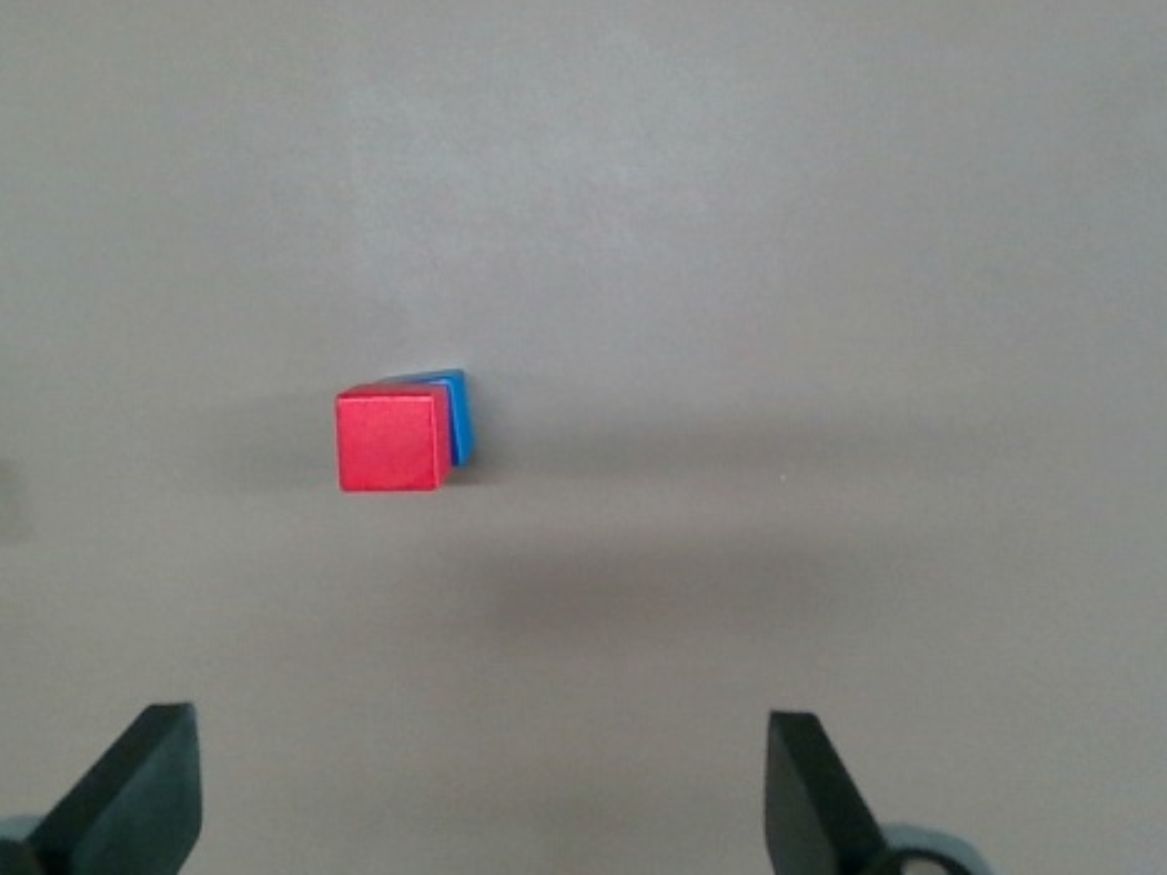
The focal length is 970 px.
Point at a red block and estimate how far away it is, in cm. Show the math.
Location: (390, 425)
Edges: (337, 437), (447, 437)
Apparent size = 447 − 337 = 110 px
Physical size ≈ 5.3 cm
Depth = focal length × physical size ÷ apparent size = 970 × 5.3 ÷ 110 = 46.7 cm
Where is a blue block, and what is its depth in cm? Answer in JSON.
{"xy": [462, 437], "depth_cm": 53.9}
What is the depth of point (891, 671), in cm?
57.6
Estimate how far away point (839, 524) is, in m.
0.568
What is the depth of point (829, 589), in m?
0.572
